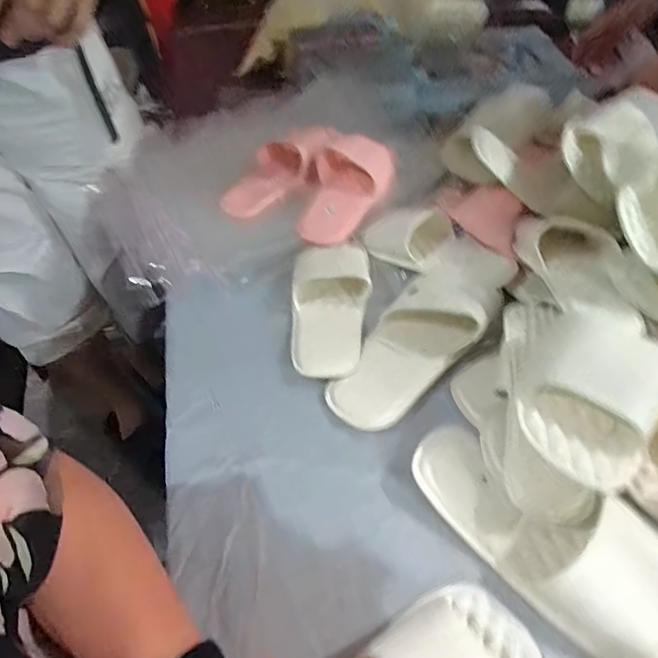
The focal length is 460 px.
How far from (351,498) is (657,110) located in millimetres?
557

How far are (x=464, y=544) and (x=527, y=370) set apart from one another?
0.170 meters

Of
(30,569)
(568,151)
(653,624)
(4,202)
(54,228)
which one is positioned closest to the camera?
(30,569)

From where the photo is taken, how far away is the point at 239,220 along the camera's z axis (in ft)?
2.187

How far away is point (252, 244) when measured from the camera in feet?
2.127

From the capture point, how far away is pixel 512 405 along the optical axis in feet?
1.381

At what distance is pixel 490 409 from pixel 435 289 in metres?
0.155

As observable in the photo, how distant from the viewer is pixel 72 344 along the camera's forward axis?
2.953 ft

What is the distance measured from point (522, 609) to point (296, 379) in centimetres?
29.7

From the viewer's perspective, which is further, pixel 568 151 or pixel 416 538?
pixel 568 151

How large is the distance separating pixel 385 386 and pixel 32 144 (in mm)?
625

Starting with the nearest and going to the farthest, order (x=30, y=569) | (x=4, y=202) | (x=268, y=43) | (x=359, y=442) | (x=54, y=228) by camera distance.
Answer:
(x=30, y=569) < (x=359, y=442) < (x=4, y=202) < (x=54, y=228) < (x=268, y=43)

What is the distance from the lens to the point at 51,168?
27.88 inches

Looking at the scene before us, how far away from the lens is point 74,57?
23.08 inches

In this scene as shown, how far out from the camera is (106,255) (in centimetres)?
80.8

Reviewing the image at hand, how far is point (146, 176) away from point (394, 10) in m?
0.690

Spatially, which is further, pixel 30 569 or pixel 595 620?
pixel 595 620

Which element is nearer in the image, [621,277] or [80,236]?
[621,277]

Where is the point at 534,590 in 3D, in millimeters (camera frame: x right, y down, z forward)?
(171, 219, 383)

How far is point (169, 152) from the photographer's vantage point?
29.47 inches

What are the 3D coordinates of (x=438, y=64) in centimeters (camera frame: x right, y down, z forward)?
(19.8, -47.9, 83.0)

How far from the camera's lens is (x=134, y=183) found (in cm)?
76.8

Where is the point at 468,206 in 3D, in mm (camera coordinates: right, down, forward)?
(194, -170, 638)
